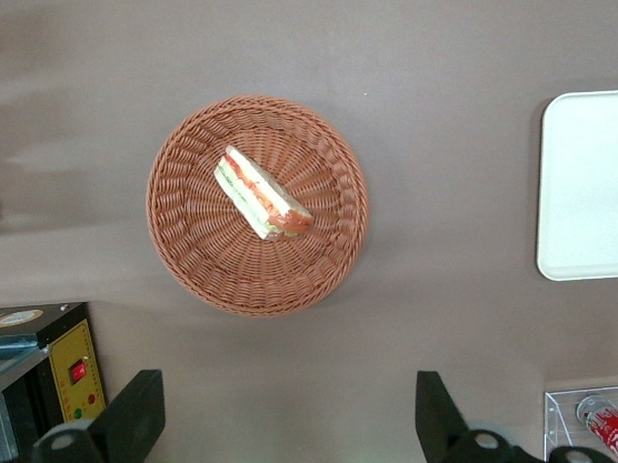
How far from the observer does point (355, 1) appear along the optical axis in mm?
569

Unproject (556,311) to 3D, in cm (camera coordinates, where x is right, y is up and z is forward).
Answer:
(37.6, -12.2, 63.6)

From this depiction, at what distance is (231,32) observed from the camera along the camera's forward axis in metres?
0.582

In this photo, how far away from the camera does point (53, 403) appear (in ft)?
1.867

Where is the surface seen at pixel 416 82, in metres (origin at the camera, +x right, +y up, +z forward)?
(0.147, 0.203, 0.585)

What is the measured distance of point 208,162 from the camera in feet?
1.980

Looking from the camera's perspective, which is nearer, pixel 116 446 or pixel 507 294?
pixel 116 446

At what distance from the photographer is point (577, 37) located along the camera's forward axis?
0.566 metres

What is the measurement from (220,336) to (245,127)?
0.316 metres

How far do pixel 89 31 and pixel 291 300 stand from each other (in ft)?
1.485

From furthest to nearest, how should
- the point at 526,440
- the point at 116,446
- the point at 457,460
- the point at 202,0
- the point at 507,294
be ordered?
the point at 526,440
the point at 507,294
the point at 202,0
the point at 116,446
the point at 457,460

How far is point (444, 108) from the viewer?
590 millimetres

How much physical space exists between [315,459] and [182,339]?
29.3 cm

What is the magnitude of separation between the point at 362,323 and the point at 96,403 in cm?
42.3

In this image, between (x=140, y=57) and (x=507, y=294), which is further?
(x=507, y=294)

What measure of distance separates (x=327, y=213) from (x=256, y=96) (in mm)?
184

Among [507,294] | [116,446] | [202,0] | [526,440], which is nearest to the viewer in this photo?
[116,446]

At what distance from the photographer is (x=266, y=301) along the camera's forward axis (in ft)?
1.998

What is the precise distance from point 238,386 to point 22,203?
1.372 ft

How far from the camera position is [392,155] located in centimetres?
60.4

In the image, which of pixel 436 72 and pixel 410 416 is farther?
pixel 410 416

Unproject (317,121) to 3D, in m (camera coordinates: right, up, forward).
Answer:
(0.011, 0.138, 0.545)

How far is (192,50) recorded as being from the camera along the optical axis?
588 millimetres
